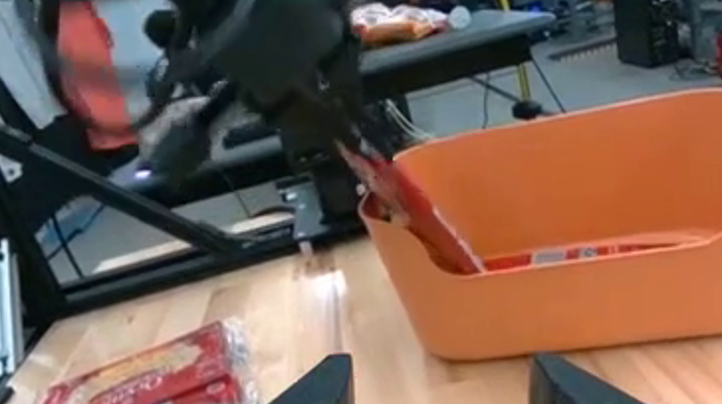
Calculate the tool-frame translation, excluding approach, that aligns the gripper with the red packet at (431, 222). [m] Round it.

right: 0.02 metres and down: 0.06 metres

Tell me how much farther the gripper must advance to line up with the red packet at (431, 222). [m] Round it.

0.30 metres

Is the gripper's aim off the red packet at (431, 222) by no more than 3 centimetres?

no

